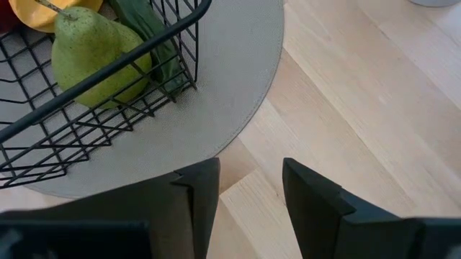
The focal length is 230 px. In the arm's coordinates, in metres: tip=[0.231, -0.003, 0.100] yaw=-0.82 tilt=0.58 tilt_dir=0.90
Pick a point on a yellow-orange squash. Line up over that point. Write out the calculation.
Yellow-orange squash: pixel (36, 15)
Where the gripper would land: (253, 176)
Offset right in the picture ≈ -0.203 m
Offset up in the picture ≈ 0.149 m
Picture right, in the arm's axes = (cos(yaw), sin(yaw)) = (cos(-0.82), sin(-0.82)) = (0.682, -0.731)
Picture up, in the arm's axes = (-sin(yaw), cos(yaw)) = (0.731, 0.682)
Move = offset right * picture right + offset up * picture up = -0.203 * (0.682, -0.731) + 0.149 * (0.731, 0.682) = (-0.030, 0.250) m
New position = tip + move = (0.231, -0.003) + (-0.030, 0.250) = (0.201, 0.247) m
Distance to move = sqrt((-0.030)^2 + 0.250^2) = 0.252 m
Lined up to begin with (within 0.02 m)? 0.252 >= 0.02, so no
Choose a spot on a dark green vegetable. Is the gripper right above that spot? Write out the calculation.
Dark green vegetable: pixel (135, 13)
Where the gripper would land: (253, 176)
Offset right in the picture ≈ -0.110 m
Offset up in the picture ≈ 0.152 m
Picture right, in the arm's axes = (cos(yaw), sin(yaw)) = (cos(-0.82), sin(-0.82)) = (0.682, -0.731)
Picture up, in the arm's axes = (-sin(yaw), cos(yaw)) = (0.731, 0.682)
Move = offset right * picture right + offset up * picture up = -0.110 * (0.682, -0.731) + 0.152 * (0.731, 0.682) = (0.036, 0.184) m
New position = tip + move = (0.231, -0.003) + (0.036, 0.184) = (0.267, 0.181) m
Distance to move = sqrt(0.036^2 + 0.184^2) = 0.187 m
Lined up (within 0.02 m)? 0.187 >= 0.02, so no
